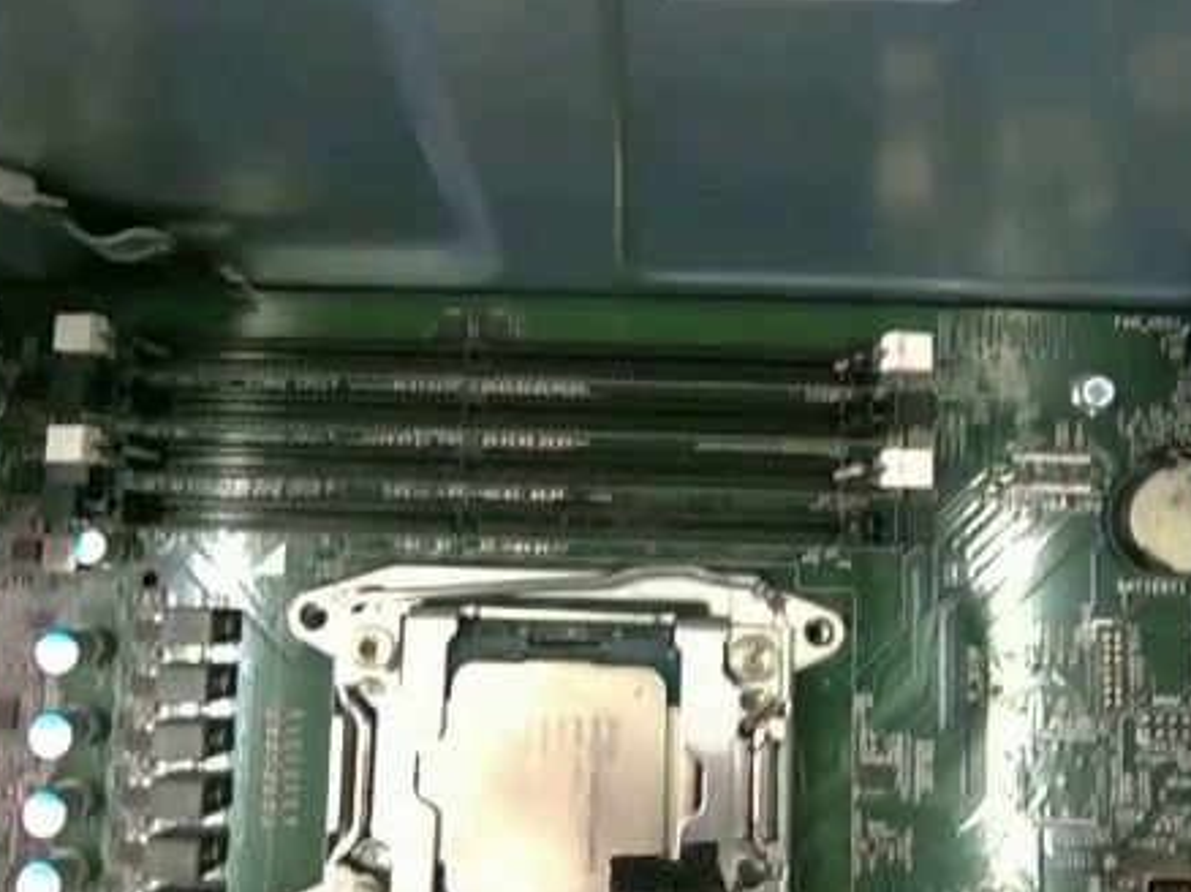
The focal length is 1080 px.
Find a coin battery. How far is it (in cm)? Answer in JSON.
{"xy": [1173, 518], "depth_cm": 19.6}
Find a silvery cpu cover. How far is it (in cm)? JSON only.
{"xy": [556, 615], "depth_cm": 19.6}
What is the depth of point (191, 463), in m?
0.203
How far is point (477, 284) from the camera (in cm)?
20.8
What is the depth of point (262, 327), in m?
0.207
